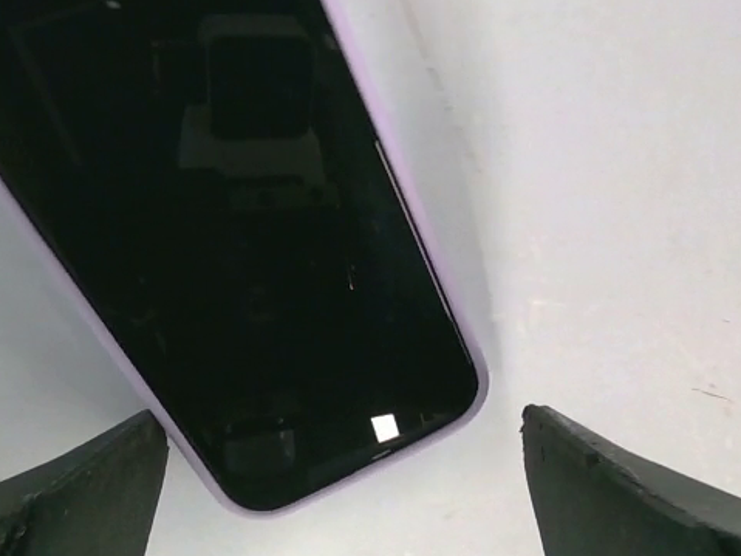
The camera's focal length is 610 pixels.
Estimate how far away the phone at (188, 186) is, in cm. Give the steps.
True span ≈ 7.5 cm
Opposite edges: (59, 270), (362, 73)
Span in the image = sqrt((362 - 59)^2 + (270 - 73)^2) = 361 px
Distance = focal length * true span / span in the image = 610 * 7.5 / 361 = 12.7 cm
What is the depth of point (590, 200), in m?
0.150
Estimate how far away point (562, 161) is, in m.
0.145
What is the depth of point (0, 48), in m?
0.109
